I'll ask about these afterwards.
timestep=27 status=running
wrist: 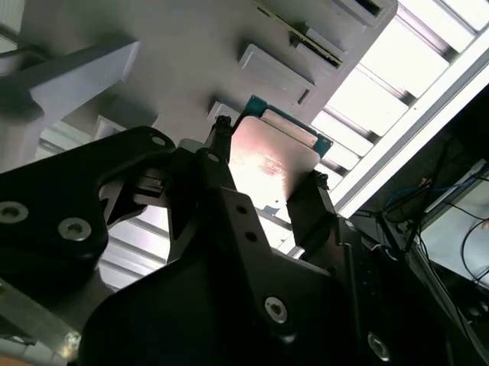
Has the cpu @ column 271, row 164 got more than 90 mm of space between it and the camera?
Yes
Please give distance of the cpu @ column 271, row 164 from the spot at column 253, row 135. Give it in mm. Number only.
17
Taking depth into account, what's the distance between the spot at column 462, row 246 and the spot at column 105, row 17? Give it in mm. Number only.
1525
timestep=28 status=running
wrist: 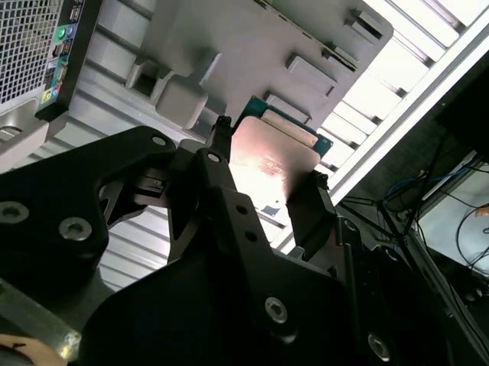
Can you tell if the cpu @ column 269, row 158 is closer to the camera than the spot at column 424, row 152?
Yes
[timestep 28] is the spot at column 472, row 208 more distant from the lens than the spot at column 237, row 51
Yes
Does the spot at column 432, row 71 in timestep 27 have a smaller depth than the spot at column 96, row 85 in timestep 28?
Yes
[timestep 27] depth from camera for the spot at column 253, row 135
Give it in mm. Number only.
135
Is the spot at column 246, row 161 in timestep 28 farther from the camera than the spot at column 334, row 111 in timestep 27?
No
